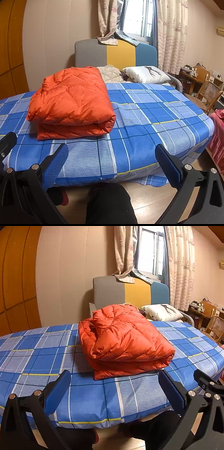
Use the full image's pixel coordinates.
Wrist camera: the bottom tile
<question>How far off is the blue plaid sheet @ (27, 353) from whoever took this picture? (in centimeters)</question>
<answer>38.0 centimeters</answer>
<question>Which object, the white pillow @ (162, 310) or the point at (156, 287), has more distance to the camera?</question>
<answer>the point at (156, 287)</answer>
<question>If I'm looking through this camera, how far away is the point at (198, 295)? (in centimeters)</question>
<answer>176.8 centimeters</answer>
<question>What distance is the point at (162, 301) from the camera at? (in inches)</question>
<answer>56.5 inches</answer>
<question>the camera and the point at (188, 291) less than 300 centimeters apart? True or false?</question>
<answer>true</answer>
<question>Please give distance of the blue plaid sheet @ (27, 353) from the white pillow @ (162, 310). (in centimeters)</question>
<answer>126.1 centimeters</answer>
